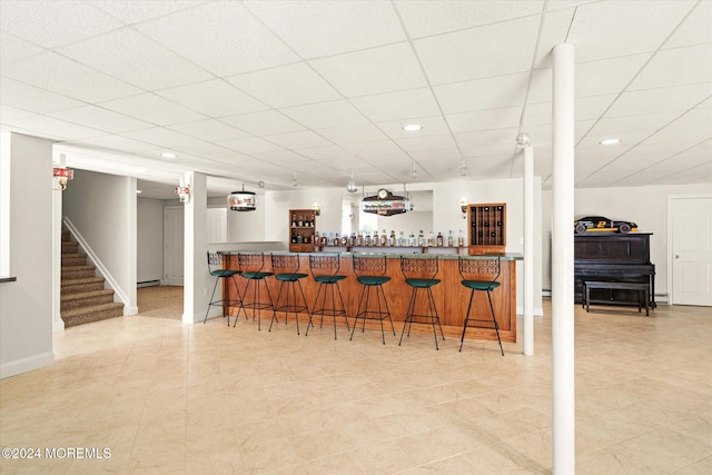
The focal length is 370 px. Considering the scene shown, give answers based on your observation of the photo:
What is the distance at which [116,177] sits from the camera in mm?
7102

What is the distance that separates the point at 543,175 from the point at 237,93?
549 centimetres

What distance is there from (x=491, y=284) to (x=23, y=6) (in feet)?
14.7

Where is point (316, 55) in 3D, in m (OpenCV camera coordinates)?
(-0.24, -1.10, 2.23)

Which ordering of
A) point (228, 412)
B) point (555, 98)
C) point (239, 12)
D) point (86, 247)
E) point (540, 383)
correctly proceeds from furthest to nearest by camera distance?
point (86, 247), point (540, 383), point (228, 412), point (555, 98), point (239, 12)

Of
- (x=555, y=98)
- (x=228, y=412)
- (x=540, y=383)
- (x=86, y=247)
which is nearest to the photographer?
(x=555, y=98)

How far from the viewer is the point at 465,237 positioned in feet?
24.7

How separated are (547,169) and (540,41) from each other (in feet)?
14.5

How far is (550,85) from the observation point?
267 cm

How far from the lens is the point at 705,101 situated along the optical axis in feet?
9.97

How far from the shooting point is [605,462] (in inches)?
90.9

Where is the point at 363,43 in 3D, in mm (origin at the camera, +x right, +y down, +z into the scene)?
(41, -1098, 2104)

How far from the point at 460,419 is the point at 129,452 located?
2.31 meters

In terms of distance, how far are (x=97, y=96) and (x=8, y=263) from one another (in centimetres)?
232

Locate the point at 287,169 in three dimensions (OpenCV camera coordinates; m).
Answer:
(-1.12, -1.11, 6.09)

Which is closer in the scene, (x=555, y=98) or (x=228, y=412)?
(x=555, y=98)

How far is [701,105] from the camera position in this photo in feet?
10.2

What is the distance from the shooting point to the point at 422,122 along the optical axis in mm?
3611

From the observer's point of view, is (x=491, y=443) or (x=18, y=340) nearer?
(x=491, y=443)

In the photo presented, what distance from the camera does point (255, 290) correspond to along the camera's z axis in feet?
21.3

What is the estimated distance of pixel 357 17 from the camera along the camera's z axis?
1844 millimetres

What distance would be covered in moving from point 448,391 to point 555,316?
1.52 metres
